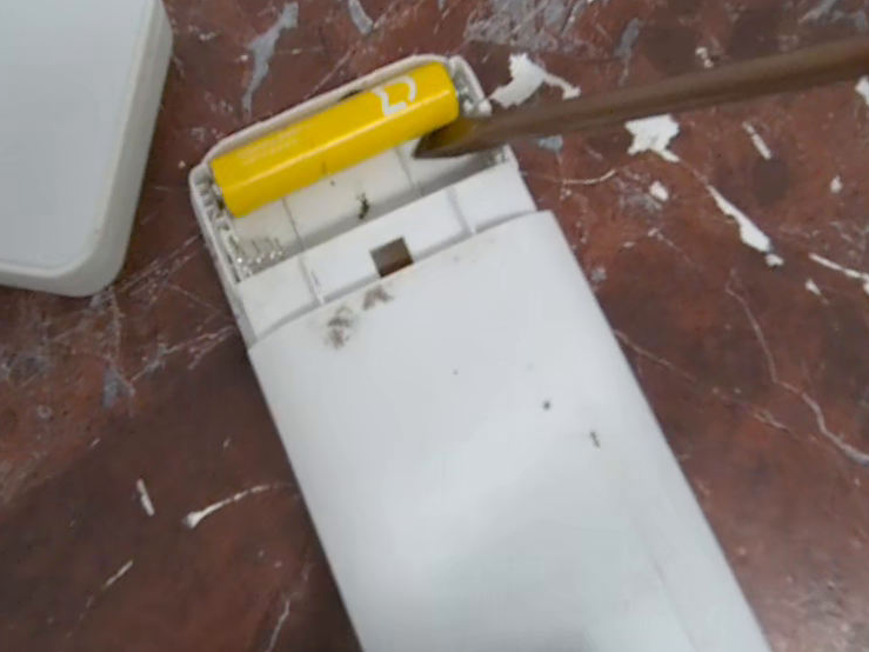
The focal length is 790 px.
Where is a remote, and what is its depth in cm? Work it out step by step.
Location: (510, 529)
Edge pixels: (342, 601), (666, 442)
Size in pixels = √((666 - 342)² + (601 - 442)²) = 361 px
Physical size ≈ 5.3 cm
Distance from the camera = focal length × physical size / size in pixels = 790 × 5.3 / 361 = 11.6 cm
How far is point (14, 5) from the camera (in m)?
0.135
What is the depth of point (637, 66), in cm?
14.8
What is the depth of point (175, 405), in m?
0.137
